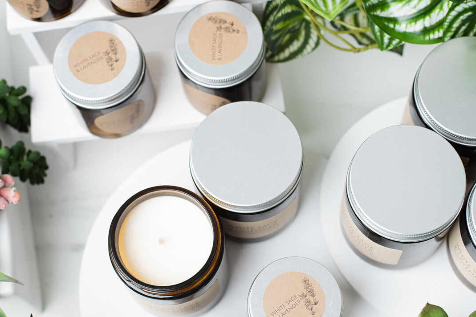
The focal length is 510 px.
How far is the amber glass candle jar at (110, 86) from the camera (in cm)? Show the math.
Edge pixels: (79, 25), (133, 132)
Actual span ≈ 11.9 cm
Apparent span = √((133 - 79)² + (132 - 25)²) = 120 px
Distance = focal length · actual span / apparent span = 510 · 11.9 / 120 = 50.6 cm
